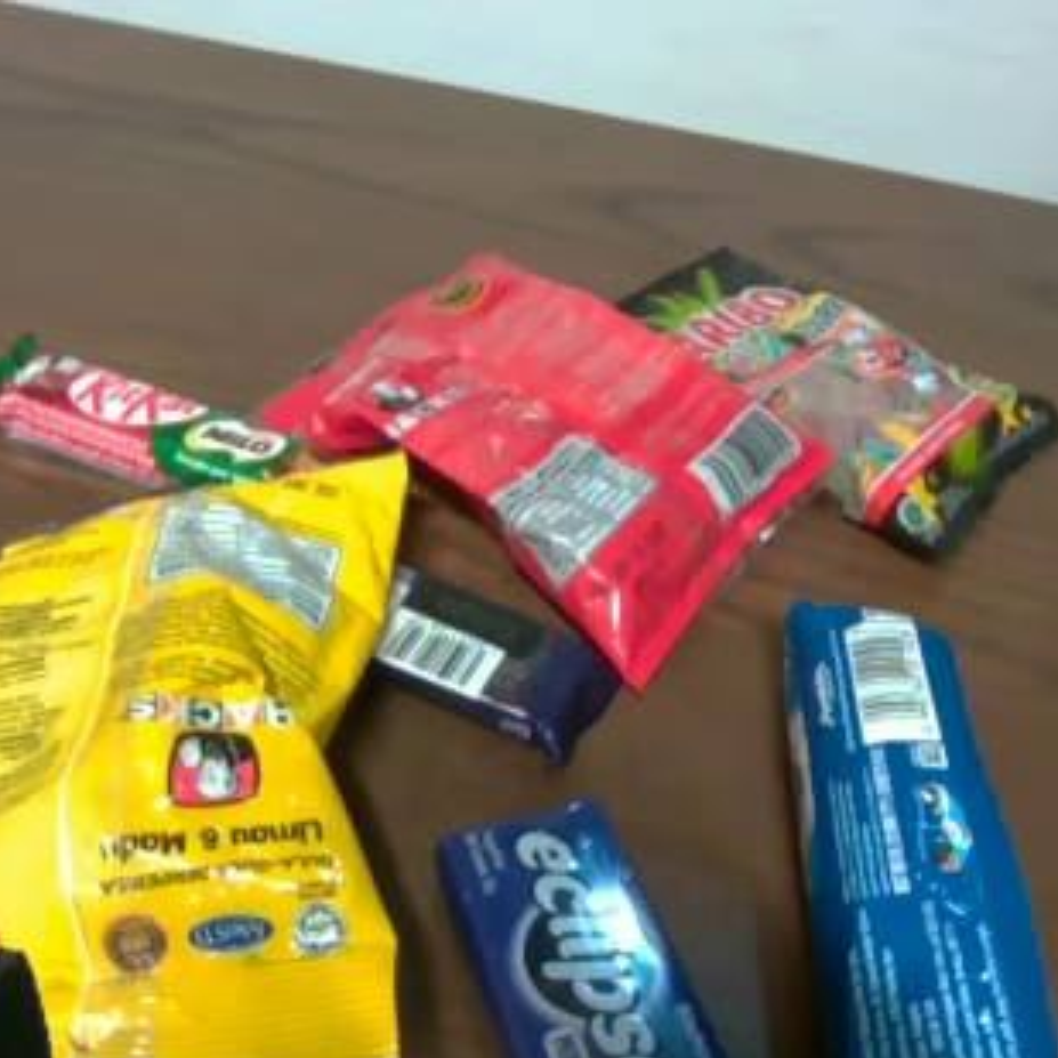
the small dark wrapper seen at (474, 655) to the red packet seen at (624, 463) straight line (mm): 74
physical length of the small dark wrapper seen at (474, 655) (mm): 58
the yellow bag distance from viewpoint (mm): 203
